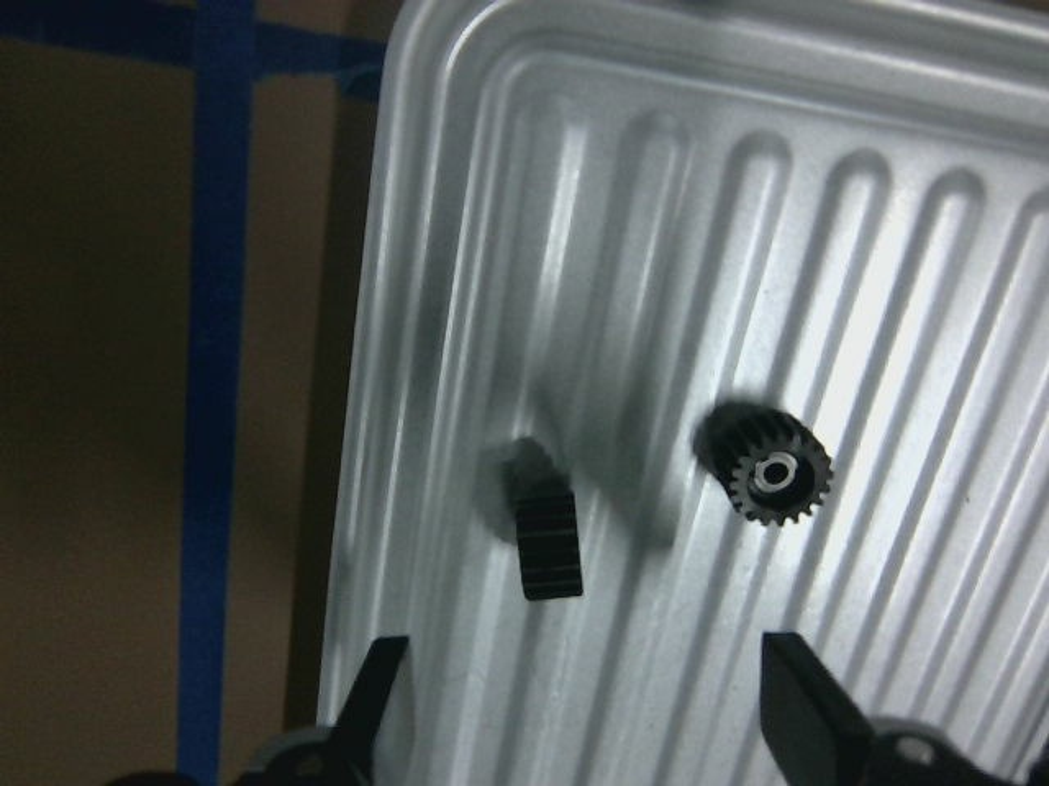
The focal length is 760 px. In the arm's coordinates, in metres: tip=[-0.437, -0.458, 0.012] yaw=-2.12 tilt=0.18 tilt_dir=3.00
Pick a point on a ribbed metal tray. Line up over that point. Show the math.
Ribbed metal tray: pixel (653, 212)
Spot straight below the gripper: (574, 626)
Offset right in the picture: about 0.014 m
Offset up in the picture: about 0.093 m
Picture right, in the arm's axes = (cos(yaw), sin(yaw)) = (cos(-2.12), sin(-2.12)) = (-0.522, -0.853)
Picture up, in the arm's axes = (-sin(yaw), cos(yaw)) = (0.853, -0.522)
Move = offset right * picture right + offset up * picture up = 0.014 * (-0.522, -0.853) + 0.093 * (0.853, -0.522) = (0.072, -0.060) m
New position = tip + move = (-0.437, -0.458) + (0.072, -0.060) = (-0.365, -0.518) m
Length of the move = sqrt(0.072^2 + (-0.060)^2) = 0.094 m
Already lined up (within 0.02 m)? 0.094 >= 0.02, so no
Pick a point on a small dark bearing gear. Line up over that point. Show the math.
Small dark bearing gear: pixel (771, 465)
Spot straight below the gripper: (574, 626)
Offset right in the picture: about 0.039 m
Offset up in the picture: about 0.042 m
Picture right, in the arm's axes = (cos(yaw), sin(yaw)) = (cos(-2.12), sin(-2.12)) = (-0.522, -0.853)
Picture up, in the arm's axes = (-sin(yaw), cos(yaw)) = (0.853, -0.522)
Move = offset right * picture right + offset up * picture up = 0.039 * (-0.522, -0.853) + 0.042 * (0.853, -0.522) = (0.015, -0.055) m
New position = tip + move = (-0.437, -0.458) + (0.015, -0.055) = (-0.422, -0.513) m
Length of the move = sqrt(0.015^2 + (-0.055)^2) = 0.057 m
Already lined up (within 0.02 m)? 0.057 >= 0.02, so no
